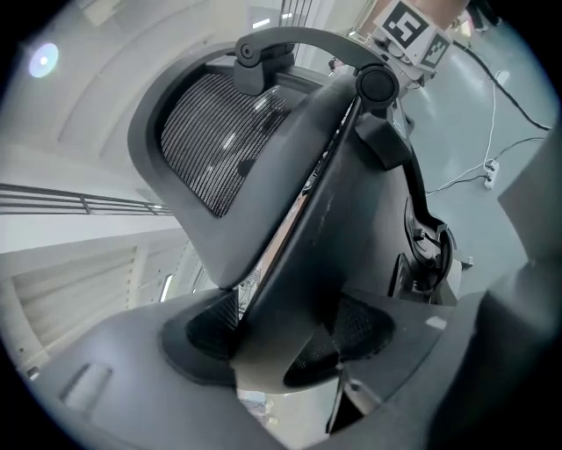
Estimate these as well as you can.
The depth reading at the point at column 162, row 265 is 2.25 metres.
